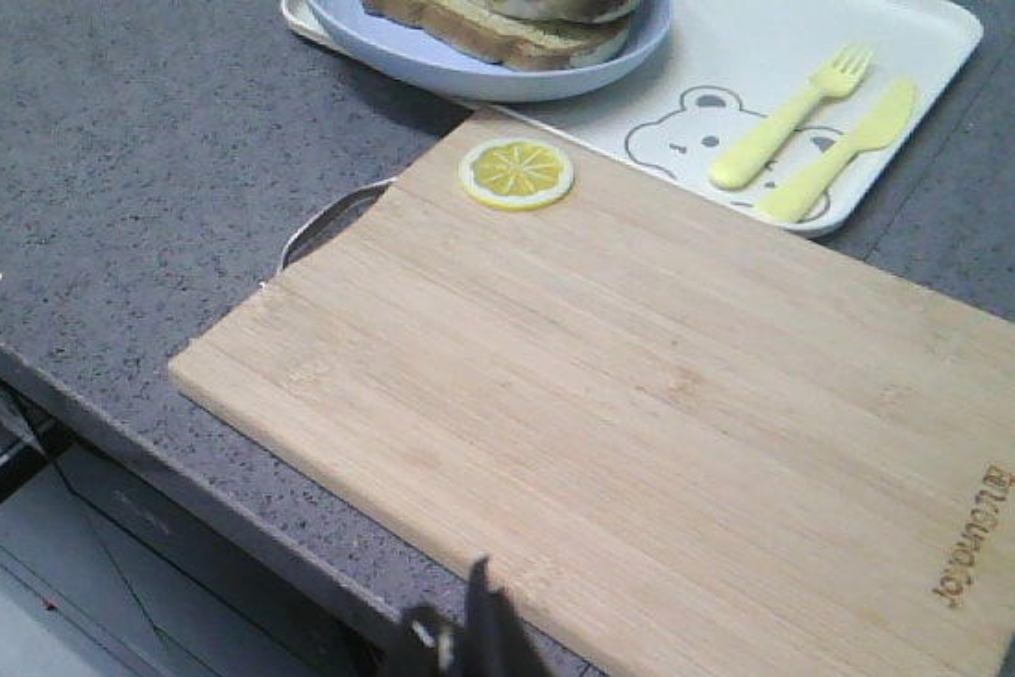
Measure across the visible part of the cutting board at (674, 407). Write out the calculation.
Actual size ≈ 32.1 cm
Edge pixels: (371, 208), (1014, 630)
Apparent size = √((1014 − 371)² + (630 − 208)²) = 769 px
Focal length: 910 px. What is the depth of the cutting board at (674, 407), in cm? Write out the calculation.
Distance from the camera = focal length × actual size / apparent size = 910 × 32.1 / 769 = 38.0 cm
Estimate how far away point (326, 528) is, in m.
0.36
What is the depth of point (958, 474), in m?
0.35
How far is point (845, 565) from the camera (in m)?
0.33
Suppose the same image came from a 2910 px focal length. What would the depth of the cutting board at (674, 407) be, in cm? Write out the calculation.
Distance from the camera = focal length × actual size / apparent size = 2910 × 32.1 / 769 = 121.5 cm
